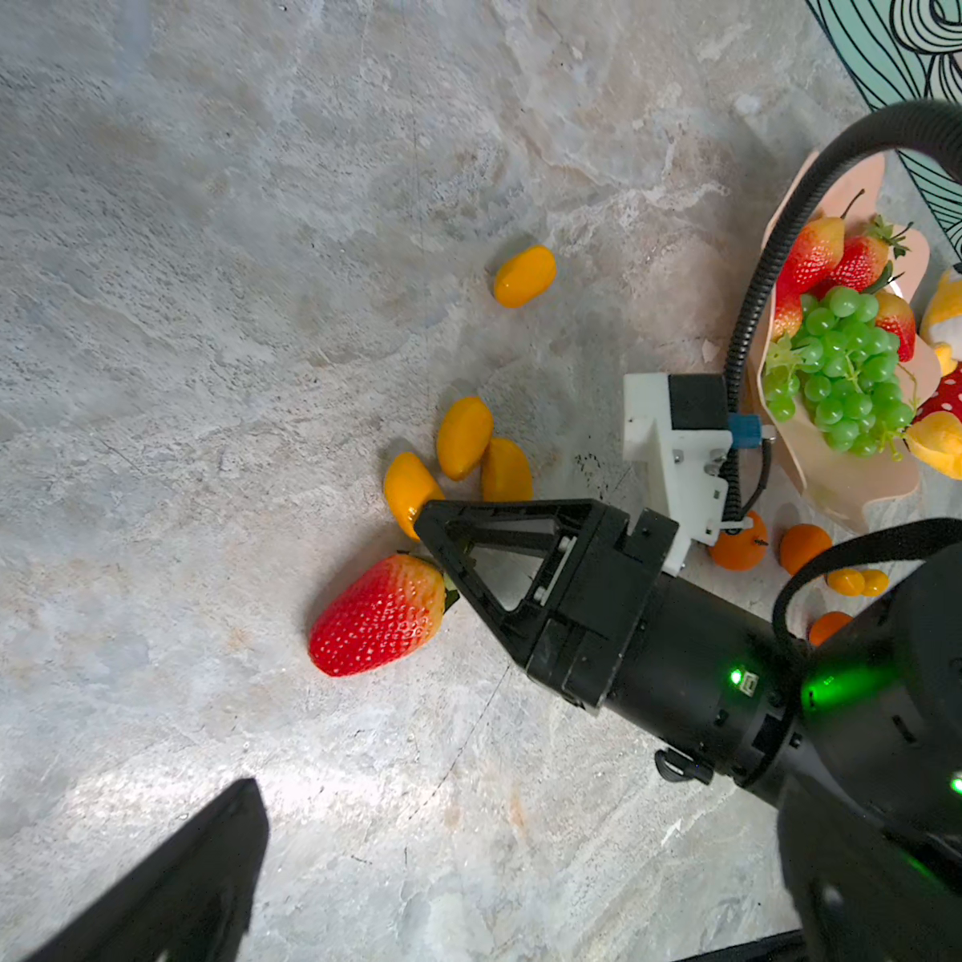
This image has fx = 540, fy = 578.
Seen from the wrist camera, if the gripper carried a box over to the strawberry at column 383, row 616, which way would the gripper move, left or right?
left
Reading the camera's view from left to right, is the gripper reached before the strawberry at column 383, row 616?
no
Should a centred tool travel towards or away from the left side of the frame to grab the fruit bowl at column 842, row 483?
away from
